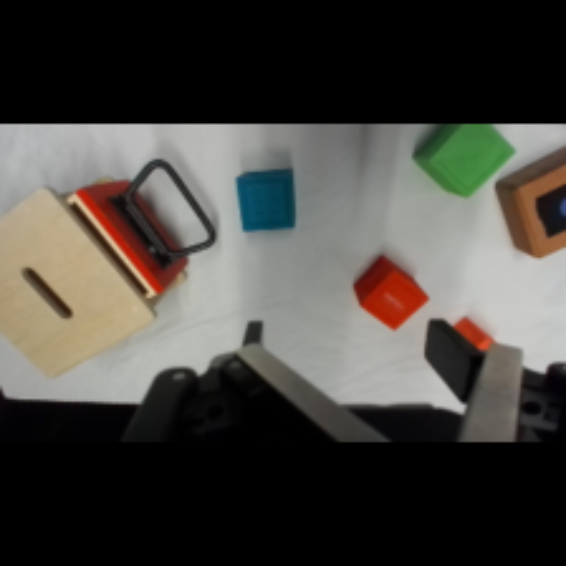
Prompt: In a horizontally flipped copy of this photo, which side would the blue cube at pixel [266, 200] be on compared with the wooden block at pixel [536, 203], right or left?
1: left
2: right
Response: 2

Prompt: Which way must the camera pan, left or right, for the wooden block at pixel [536, 203] to leave the frame without ever passing the middle?
1: left
2: right
Response: 1

